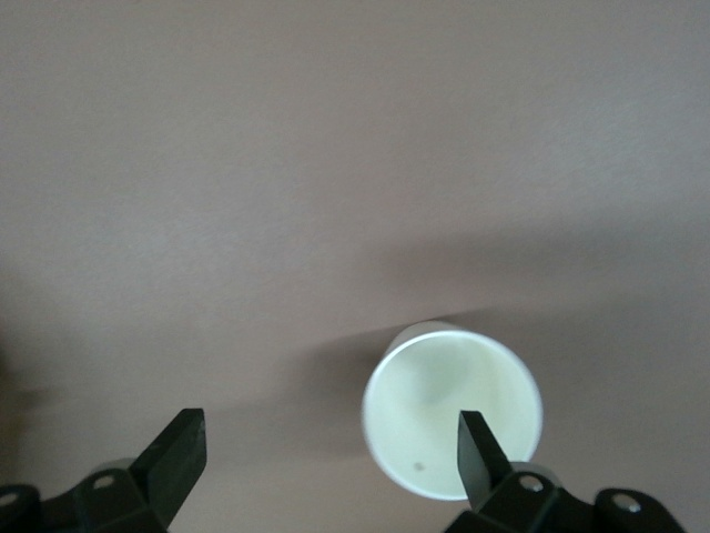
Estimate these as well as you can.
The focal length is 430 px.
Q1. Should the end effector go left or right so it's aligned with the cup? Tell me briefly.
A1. Confirmed: right.

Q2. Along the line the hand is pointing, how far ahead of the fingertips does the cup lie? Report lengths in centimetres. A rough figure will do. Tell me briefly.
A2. Roughly 11 cm ahead of the tips.

